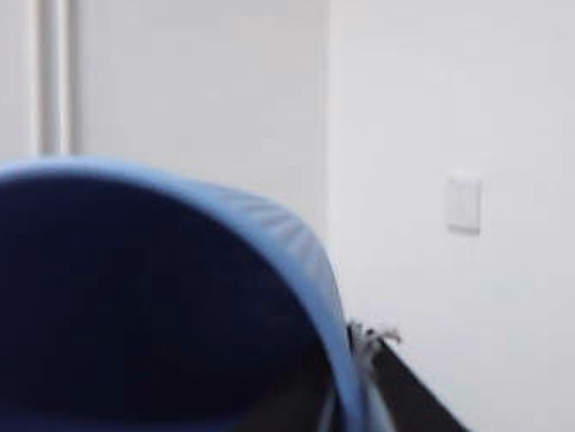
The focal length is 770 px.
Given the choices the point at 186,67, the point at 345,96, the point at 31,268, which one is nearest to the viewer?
the point at 31,268

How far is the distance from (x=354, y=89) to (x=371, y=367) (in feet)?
3.958

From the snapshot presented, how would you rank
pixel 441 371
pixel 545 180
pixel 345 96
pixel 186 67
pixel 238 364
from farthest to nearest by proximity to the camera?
pixel 345 96, pixel 441 371, pixel 186 67, pixel 545 180, pixel 238 364

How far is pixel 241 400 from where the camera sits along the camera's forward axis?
20.2 centimetres

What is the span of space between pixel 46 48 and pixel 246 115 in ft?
1.047

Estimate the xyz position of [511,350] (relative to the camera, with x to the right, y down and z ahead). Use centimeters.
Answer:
(32.1, 19.5, 108.8)

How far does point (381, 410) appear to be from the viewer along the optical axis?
10.1cm

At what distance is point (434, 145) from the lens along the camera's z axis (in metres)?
1.155

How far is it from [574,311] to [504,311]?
127 mm

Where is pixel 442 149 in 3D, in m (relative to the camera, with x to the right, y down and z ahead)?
(0.234, -0.101, 1.142)

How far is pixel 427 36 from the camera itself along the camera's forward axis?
3.706ft

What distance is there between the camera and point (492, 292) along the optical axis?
43.38 inches

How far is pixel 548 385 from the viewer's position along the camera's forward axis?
1.033m

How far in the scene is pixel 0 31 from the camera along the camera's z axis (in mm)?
1073

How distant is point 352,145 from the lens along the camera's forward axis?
1.324 meters

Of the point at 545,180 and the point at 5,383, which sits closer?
the point at 5,383

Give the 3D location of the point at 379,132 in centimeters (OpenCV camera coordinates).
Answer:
(15.2, -13.8, 125.6)

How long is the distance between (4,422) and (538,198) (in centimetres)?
93.5

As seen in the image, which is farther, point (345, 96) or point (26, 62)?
point (345, 96)

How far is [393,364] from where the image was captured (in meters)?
0.117

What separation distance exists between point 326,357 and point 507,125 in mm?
974

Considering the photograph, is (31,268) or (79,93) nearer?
(31,268)

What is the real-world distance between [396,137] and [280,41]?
0.793ft
